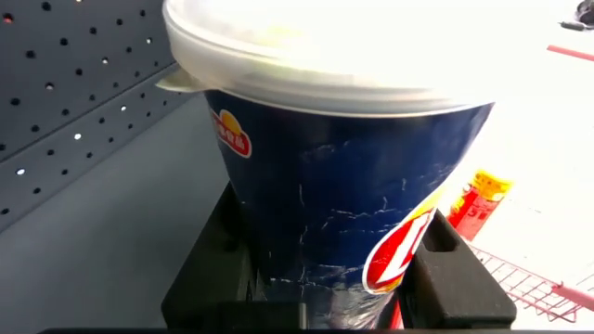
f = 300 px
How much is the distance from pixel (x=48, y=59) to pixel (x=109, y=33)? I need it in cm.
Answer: I get 5.7 centimetres.
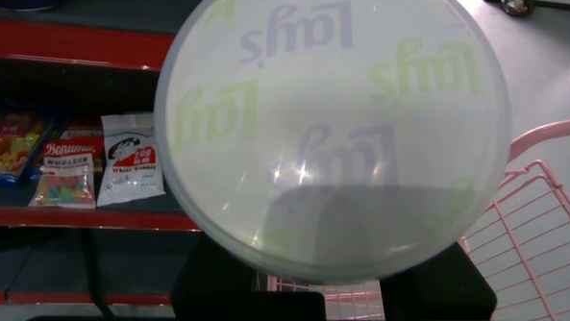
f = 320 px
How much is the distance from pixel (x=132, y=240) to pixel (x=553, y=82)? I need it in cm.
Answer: I get 292.2 centimetres.
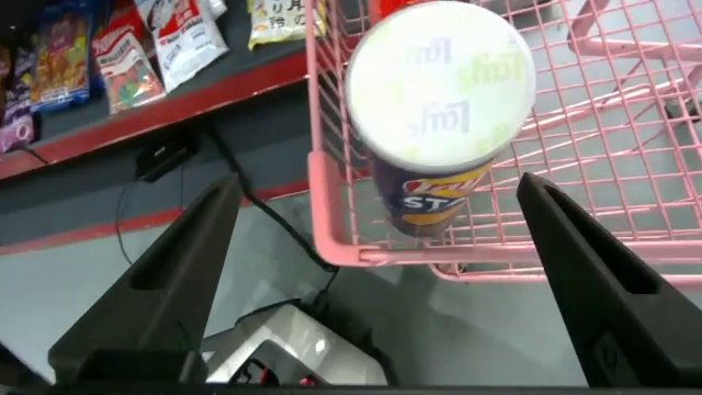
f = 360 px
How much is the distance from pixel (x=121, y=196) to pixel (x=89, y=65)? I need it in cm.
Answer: I get 62.3 centimetres.
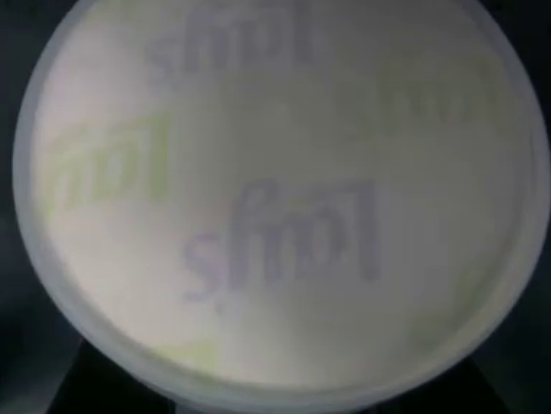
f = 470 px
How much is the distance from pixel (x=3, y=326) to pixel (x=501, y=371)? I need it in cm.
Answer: I get 28.2 centimetres.
